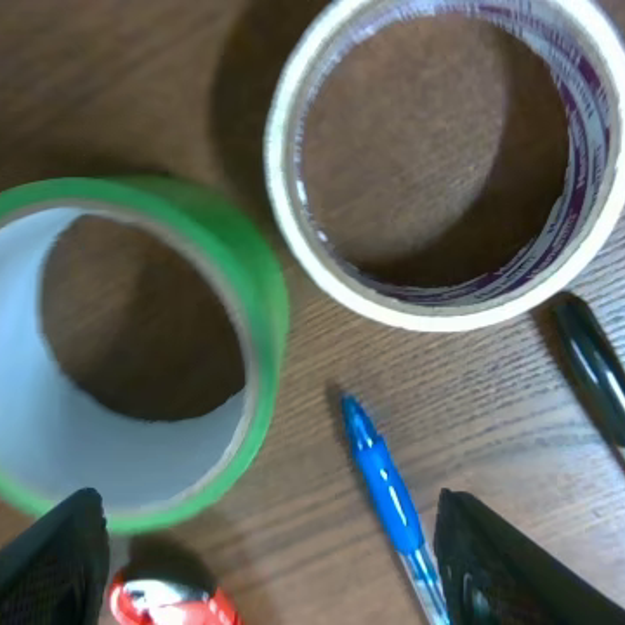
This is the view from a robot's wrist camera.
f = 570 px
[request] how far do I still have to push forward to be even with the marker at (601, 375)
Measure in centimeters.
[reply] 7.2 centimeters.
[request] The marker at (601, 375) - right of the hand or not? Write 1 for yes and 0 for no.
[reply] 1
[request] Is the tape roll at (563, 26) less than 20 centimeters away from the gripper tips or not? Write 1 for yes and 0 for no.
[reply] 1
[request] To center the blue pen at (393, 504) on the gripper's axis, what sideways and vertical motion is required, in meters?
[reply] Right 0.038 meters; down 0.061 meters.
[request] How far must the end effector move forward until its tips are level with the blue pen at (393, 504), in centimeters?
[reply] 6.8 centimeters.
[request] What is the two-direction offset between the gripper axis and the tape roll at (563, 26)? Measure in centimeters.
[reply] Right 6.7 centimeters; up 7.7 centimeters.
